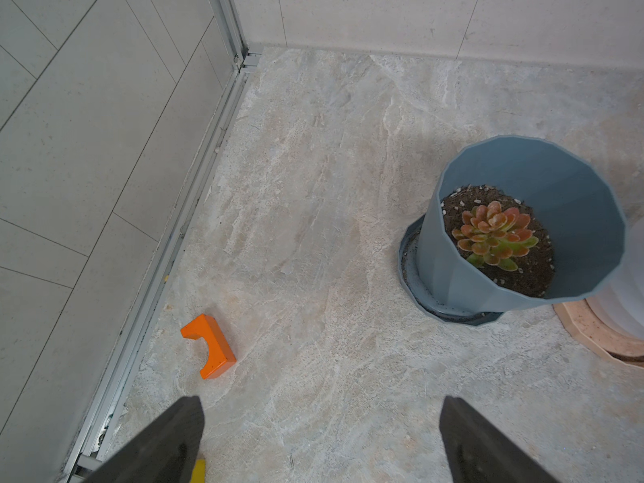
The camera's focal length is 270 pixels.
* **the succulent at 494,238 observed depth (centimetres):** 24
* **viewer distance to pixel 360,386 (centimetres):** 28
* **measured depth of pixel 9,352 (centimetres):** 25
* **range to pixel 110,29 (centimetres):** 31
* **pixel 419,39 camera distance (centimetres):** 47
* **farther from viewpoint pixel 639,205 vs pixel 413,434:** pixel 639,205
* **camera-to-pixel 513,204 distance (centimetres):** 28
